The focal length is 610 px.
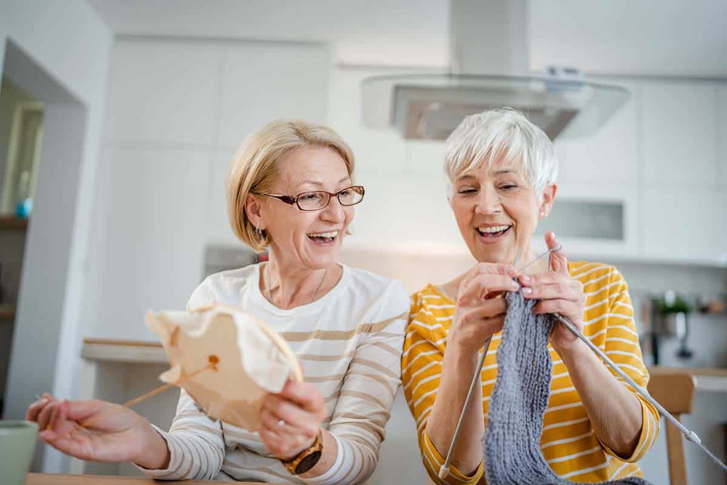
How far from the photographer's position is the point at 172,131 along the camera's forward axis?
335 centimetres

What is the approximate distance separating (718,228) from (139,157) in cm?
329

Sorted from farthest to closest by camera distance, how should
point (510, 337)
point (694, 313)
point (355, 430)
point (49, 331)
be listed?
point (694, 313) → point (49, 331) → point (355, 430) → point (510, 337)

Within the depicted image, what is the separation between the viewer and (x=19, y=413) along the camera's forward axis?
9.68 ft

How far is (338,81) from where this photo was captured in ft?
11.7

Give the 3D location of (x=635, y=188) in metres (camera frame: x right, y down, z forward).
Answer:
(1.56, -0.31, 3.48)

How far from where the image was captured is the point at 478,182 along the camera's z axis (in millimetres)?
1078

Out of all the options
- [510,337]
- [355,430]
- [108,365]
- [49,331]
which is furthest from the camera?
[49,331]

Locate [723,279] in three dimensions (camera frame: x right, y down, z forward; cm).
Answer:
(221, 23, 373)

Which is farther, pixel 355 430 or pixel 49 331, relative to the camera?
pixel 49 331

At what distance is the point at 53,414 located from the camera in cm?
65

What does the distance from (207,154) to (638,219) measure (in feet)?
8.06

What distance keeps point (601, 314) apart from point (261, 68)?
2.80m

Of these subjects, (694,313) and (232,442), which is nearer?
(232,442)

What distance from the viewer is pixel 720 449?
7.22 ft

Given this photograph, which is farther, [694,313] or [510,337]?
[694,313]

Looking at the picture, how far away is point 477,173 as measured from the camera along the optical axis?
3.51 ft

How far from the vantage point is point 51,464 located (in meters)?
2.69

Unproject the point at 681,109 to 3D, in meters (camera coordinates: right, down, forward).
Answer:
(1.86, -0.78, 3.55)

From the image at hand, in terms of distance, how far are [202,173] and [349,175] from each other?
7.89 ft

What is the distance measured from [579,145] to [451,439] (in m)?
3.00

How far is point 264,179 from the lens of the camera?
105cm

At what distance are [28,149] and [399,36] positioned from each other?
8.22 ft
